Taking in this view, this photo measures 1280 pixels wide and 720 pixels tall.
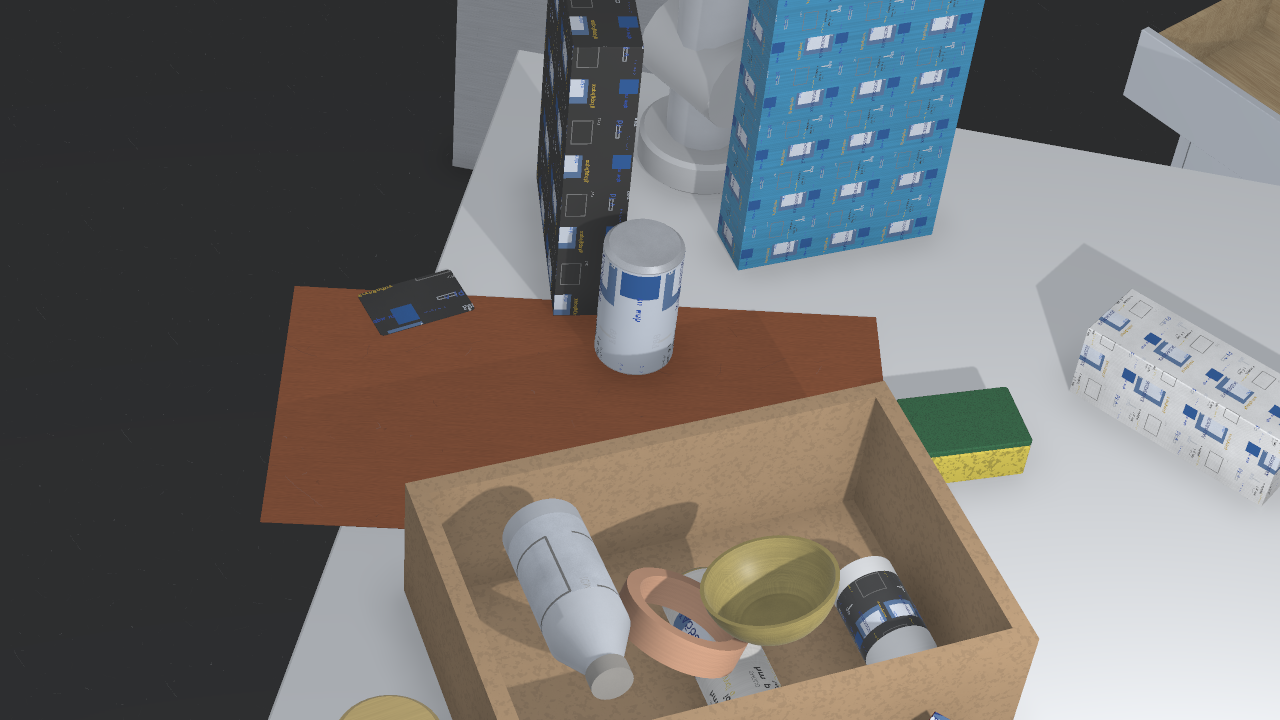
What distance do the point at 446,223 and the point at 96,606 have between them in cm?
82.1

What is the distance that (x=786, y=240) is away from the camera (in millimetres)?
2016

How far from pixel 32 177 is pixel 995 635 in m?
2.102

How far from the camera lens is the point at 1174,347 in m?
1.888

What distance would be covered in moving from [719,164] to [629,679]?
65.7 cm

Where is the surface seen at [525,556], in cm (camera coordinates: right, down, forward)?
(-8.0, 13.7, 160.9)

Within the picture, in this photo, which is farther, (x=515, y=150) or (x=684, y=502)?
(x=515, y=150)

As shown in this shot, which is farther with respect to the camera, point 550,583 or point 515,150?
point 515,150

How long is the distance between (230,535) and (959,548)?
1424mm

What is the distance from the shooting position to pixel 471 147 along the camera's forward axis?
3.375 m

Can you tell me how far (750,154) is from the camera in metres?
1.940

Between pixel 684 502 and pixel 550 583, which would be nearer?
pixel 550 583

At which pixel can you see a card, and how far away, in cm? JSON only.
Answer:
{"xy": [415, 302], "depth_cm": 196.0}

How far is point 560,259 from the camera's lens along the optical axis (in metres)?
1.916

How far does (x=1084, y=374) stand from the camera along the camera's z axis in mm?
1926

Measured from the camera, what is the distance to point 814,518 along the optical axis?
1819 millimetres

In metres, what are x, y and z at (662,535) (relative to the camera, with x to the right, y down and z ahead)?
(0.017, 0.135, 1.782)

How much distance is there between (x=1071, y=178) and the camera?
7.053ft
